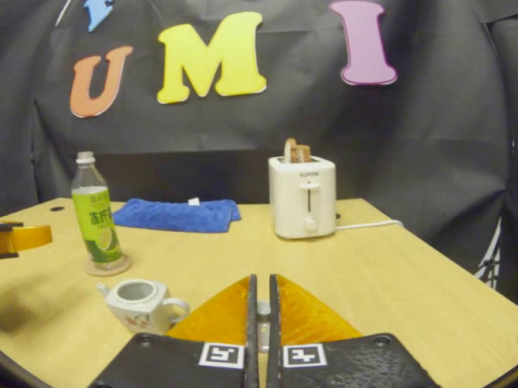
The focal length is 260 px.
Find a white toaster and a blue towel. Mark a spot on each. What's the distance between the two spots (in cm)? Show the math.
White toaster: at (302, 181), depth ~ 49.3 cm
Blue towel: at (182, 217), depth ~ 64.1 cm
Difference across the image ~ 29.8 cm
Depth difference = 64.1 - 49.3 = 14.8 cm
Total distance = sqrt(difference across the image**2 + depth difference**2) = sqrt(29.8**2 + 14.8**2) = 33.3 cm
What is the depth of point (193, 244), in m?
0.509
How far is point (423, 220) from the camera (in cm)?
69.1
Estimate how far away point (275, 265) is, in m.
0.409
